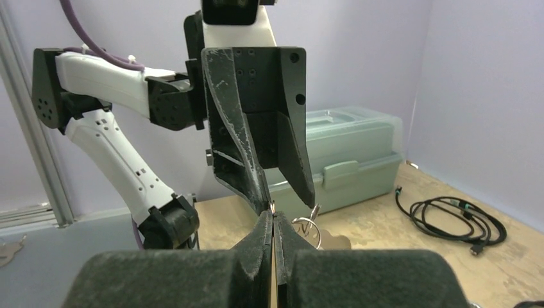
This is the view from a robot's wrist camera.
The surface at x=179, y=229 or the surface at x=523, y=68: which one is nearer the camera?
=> surface at x=179, y=229
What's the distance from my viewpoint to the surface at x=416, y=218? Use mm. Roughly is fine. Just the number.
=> 641
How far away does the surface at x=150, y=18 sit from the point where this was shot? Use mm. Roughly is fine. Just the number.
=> 600
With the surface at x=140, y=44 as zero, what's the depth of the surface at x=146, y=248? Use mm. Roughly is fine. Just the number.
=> -159
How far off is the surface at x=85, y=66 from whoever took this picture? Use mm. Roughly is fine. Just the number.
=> 376
